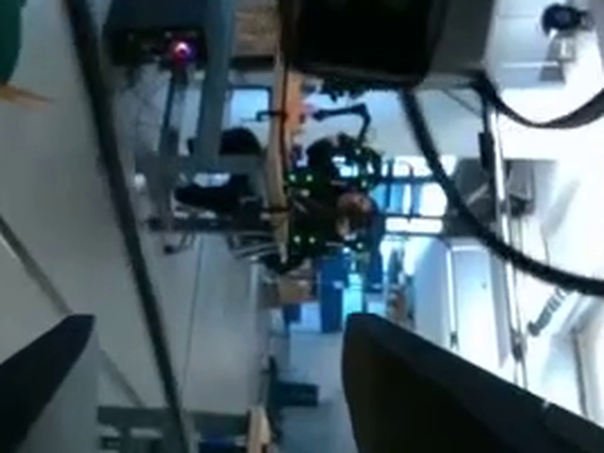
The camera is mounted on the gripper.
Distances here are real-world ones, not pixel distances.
What is the Euclidean distance between the point at [37, 140] and the point at [221, 73]?
Answer:
Approximately 1.11 meters.
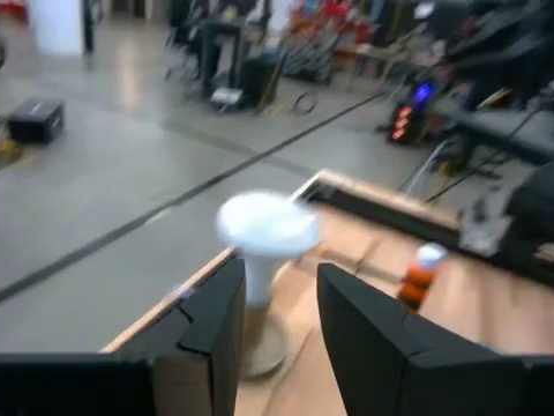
What is the Euclidean distance between the point at [115, 210] and the point at [151, 136]?
Answer:
Approximately 1.28 meters.
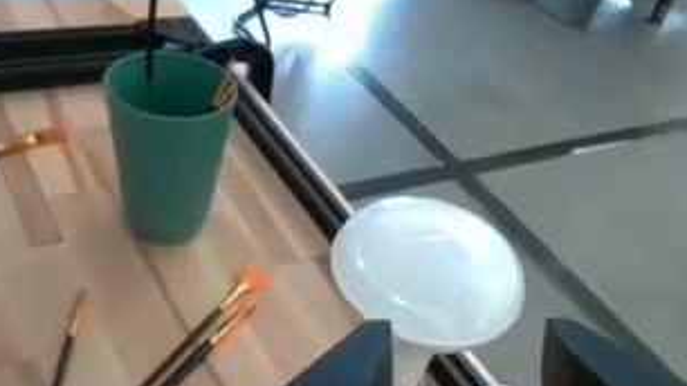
What is the Euclidean distance between the point at [337, 218] and the point at [380, 164]?
Answer:
Approximately 1.62 meters.
